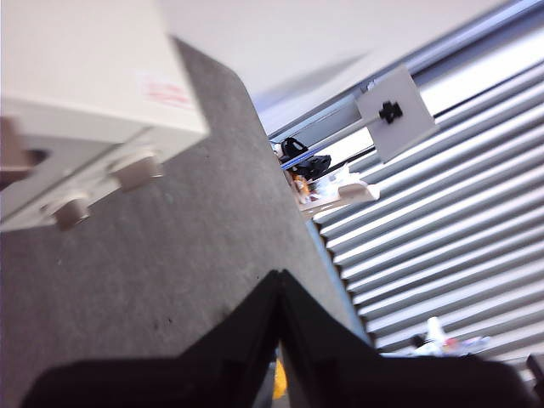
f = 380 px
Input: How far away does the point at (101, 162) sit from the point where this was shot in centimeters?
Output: 26.3
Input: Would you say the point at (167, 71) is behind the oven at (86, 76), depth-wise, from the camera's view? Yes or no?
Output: Yes.
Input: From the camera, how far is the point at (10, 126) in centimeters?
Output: 15.5
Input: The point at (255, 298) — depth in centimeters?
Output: 10.6
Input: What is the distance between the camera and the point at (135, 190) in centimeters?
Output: 51.2
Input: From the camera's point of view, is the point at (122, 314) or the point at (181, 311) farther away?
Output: point at (181, 311)
